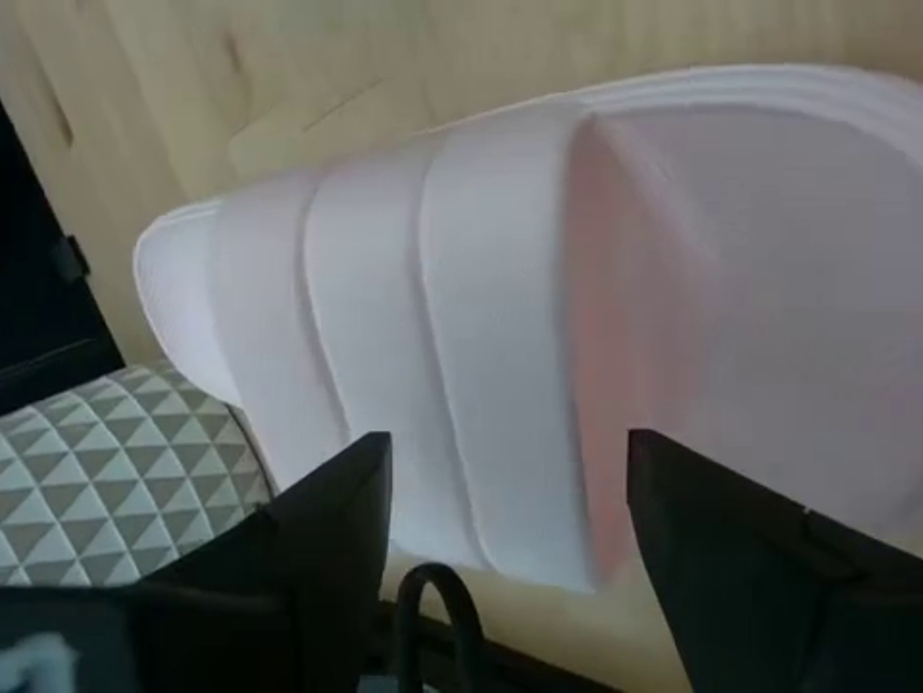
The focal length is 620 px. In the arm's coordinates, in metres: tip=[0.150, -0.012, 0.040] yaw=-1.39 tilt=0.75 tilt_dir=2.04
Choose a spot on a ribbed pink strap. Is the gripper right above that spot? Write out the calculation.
Ribbed pink strap: pixel (464, 328)
Spot straight below the gripper: (543, 424)
Gap right in the picture ≈ -0.018 m
Gap up in the picture ≈ 0.014 m
Picture right, in the arm's axes = (cos(yaw), sin(yaw)) = (cos(-1.39), sin(-1.39)) = (0.180, -0.984)
Picture up, in the arm's axes = (-sin(yaw), cos(yaw)) = (0.984, 0.180)
Move = gap right × picture right + gap up × picture up = -0.018 × (0.180, -0.984) + 0.014 × (0.984, 0.180) = (0.011, 0.020) m
Target = tip + move = (0.150, -0.012) + (0.011, 0.020) = (0.161, 0.008) m
Length of the move = √(0.011² + 0.020²) = 0.023 m
Lined up (within 0.02 m)? 0.023 ≥ 0.02, so no
